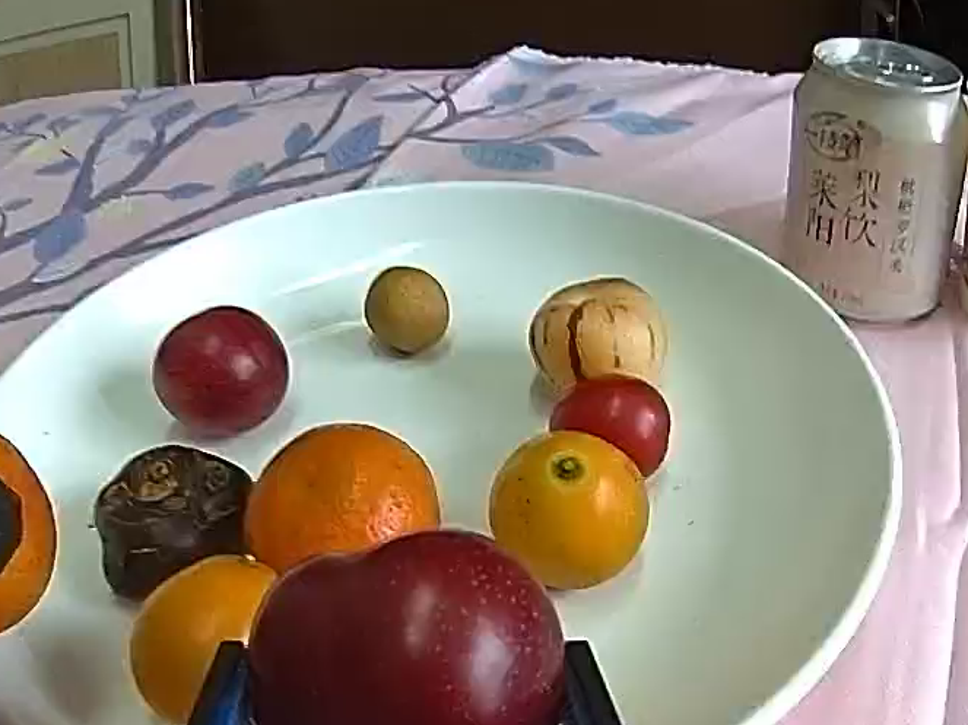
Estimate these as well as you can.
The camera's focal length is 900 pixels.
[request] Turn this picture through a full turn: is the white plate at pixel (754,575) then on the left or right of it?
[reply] Right.
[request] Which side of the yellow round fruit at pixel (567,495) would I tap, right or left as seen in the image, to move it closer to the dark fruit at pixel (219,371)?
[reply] Right.
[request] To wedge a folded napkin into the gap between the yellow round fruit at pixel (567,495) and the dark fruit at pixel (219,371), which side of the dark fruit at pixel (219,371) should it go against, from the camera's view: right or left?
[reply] Right.
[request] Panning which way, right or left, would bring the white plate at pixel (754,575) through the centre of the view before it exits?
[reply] Right.
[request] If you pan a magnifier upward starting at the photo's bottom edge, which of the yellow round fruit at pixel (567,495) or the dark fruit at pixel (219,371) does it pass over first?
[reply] The yellow round fruit.
